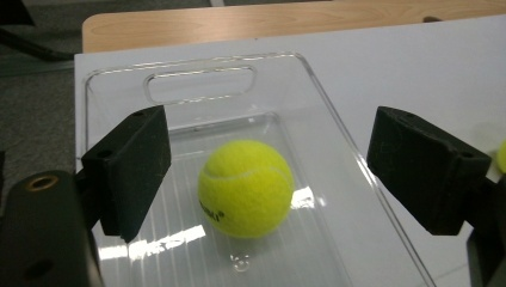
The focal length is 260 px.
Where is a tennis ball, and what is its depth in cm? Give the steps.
Location: (247, 187)
Edge pixels: (246, 140), (246, 237)
Size in the image = 237 - 140 = 97 px
Physical size: about 6.0 cm
Distance = focal length * physical size / size in the image = 260 * 6.0 / 97 = 16.1 cm
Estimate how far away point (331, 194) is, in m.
0.230
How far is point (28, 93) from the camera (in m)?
1.019
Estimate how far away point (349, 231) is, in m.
0.215
